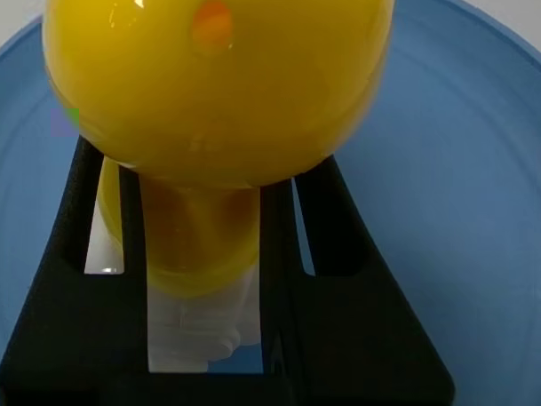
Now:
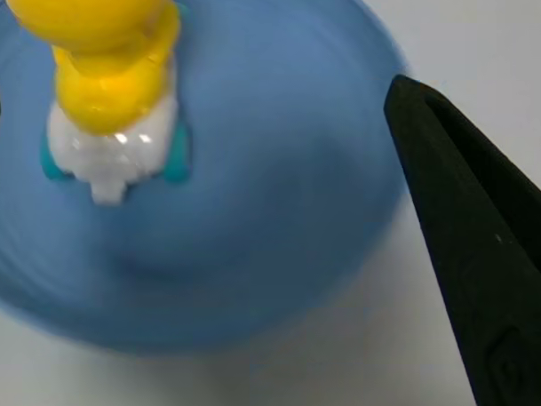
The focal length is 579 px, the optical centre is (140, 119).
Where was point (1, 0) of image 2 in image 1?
[28, 30]
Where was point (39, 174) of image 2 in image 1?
hidden
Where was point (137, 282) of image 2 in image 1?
out of view
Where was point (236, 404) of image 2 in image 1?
out of view
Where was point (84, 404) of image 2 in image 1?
out of view
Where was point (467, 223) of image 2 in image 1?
on the gripper
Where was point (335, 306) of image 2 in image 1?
out of view
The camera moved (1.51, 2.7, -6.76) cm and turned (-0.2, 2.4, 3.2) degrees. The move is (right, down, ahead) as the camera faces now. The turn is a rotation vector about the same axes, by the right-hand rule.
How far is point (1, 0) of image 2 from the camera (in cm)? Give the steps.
Match in image 1: (28, 30)
Lens distortion: small
Corrected for the turn = (28, 30) rotated by (0.2, -2.4, -3.2) degrees = (-2, 34)
Disparity in y = 34 - 0 = 34 px
Pixels from centre = 34 - 119 = -85 px
Depth = (focal length · move down - pixels from centre · move ahead) / disparity = (579 · 2.7 - (-85) · (-6.76)) / 34 = (1563.3 - 574.6) / 34 = 988.7 / 34 = 29.1 cm
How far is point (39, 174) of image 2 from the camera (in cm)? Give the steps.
Match in image 1: hidden, so can't triangulate
Depth by eye ≈ 24.9 cm
